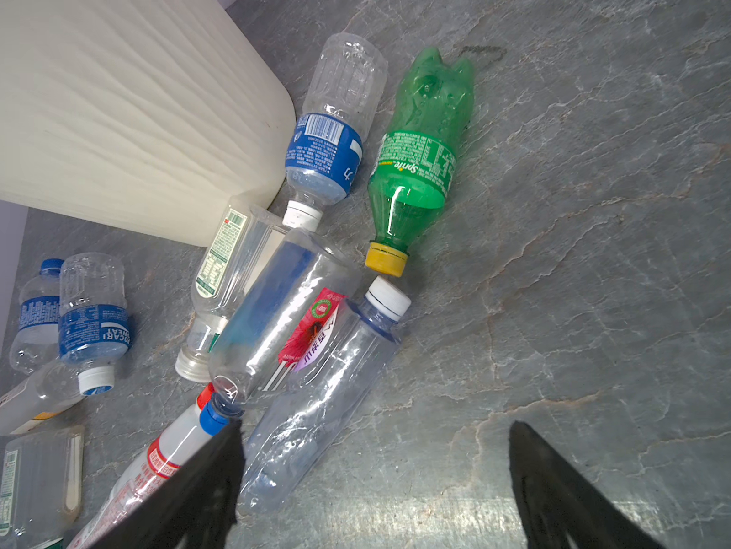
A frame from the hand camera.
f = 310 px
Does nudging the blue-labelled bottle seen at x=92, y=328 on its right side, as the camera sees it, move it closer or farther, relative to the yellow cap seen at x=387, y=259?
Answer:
farther
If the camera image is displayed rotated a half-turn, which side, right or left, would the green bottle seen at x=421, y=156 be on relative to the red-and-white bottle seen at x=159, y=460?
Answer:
left
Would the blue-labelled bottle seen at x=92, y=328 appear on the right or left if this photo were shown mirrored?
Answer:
right
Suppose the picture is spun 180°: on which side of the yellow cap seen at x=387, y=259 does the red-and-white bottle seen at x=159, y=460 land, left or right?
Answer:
right
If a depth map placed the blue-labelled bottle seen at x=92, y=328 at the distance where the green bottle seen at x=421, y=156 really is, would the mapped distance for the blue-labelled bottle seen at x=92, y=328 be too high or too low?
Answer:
too low
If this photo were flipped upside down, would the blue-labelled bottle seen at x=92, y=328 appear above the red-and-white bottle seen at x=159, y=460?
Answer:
no
